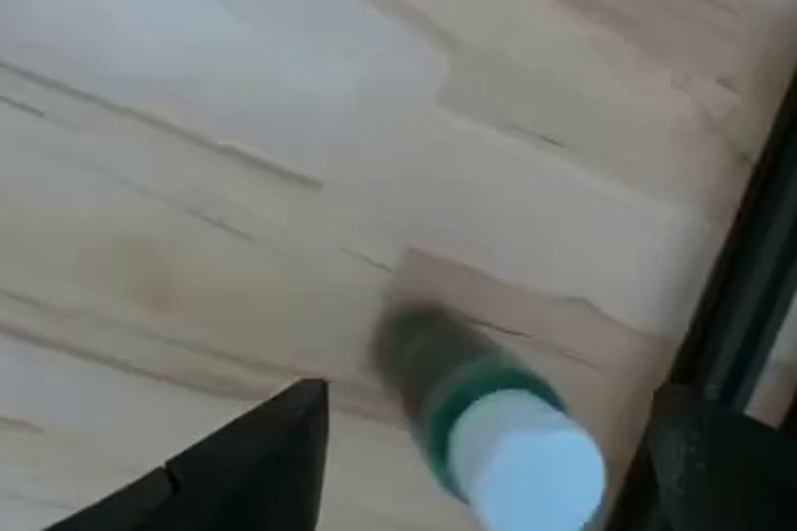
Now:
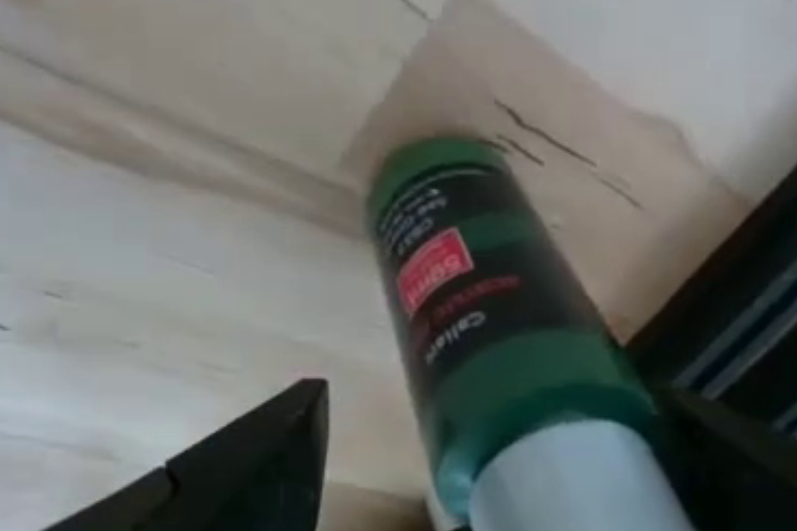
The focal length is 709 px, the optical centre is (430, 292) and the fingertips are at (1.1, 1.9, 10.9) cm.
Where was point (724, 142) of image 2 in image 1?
[631, 306]
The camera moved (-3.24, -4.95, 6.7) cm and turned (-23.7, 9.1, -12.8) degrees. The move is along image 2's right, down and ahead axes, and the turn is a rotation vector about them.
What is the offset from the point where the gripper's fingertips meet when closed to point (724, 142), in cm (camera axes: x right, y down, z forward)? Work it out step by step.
Same point in image 1: (631, 306)
Lens distortion: small
Without the rotation = (631, 306) rotated by (23.7, -9.1, 12.8) degrees = (548, 39)
Disparity in x = 548 - 724 = -176 px
Pixels from centre = 548 - 430 = 118 px
Depth = (focal length * move right - pixels from centre * move ahead) / disparity = (709 * (-3.24) - 118 * 6.7) / (-176) = (-2297.16 - 790.6) / (-176) = -3087.76 / (-176) = 17.5 cm
Right of the camera = (x - centre x) * depth / focal length = (724 - 430) * 17.5 / 709 = 7.3 cm
Down from the camera = (y - centre y) * depth / focal length = (142 - 292) * 17.5 / 709 = -3.7 cm
Offset = (right, down, depth) - fingertips = (7.3, -3.7, 17.5) - (1.1, 1.9, 10.9) = (6.2, -5.6, 6.6) cm
Between the fingers? no
